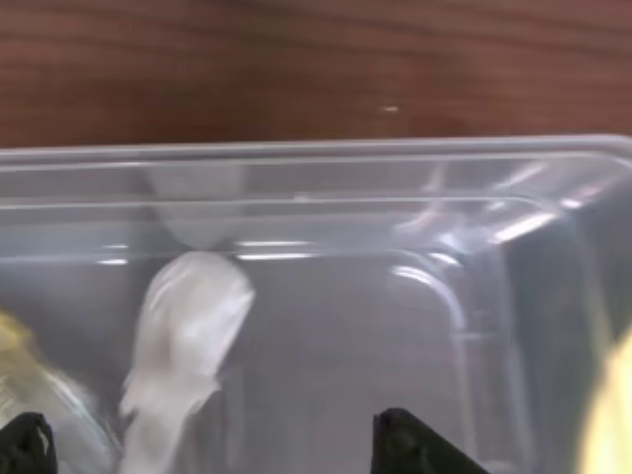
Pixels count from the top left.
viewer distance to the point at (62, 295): 220 mm
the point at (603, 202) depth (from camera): 169 mm
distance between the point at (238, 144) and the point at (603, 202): 130 mm
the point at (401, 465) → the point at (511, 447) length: 165 mm
